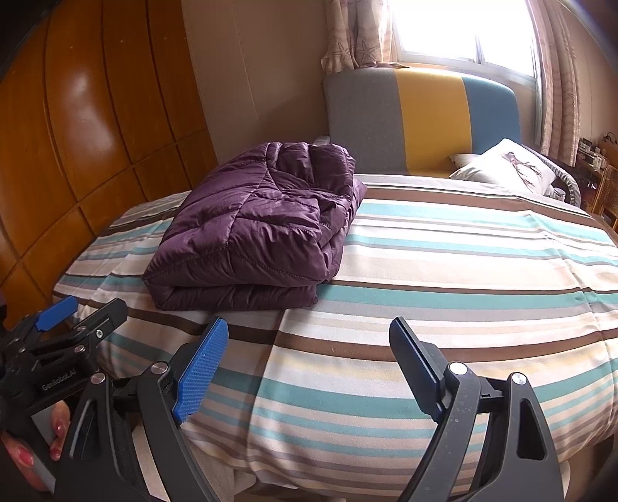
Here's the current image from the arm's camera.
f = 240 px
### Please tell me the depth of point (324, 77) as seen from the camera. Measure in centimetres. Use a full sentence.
The range from the camera to point (324, 77) is 99.1 centimetres.

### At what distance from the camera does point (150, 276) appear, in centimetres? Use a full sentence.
From the lens, point (150, 276) is about 22.2 centimetres away.

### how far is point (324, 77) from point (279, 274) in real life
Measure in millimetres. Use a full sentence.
Measured in 3D, the distance from point (279, 274) to point (324, 77) is 1263 millimetres.

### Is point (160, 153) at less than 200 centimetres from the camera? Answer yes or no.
yes

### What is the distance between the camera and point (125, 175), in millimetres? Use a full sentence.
Along the camera's viewing axis, point (125, 175) is 901 millimetres out.

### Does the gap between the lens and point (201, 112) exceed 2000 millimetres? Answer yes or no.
no

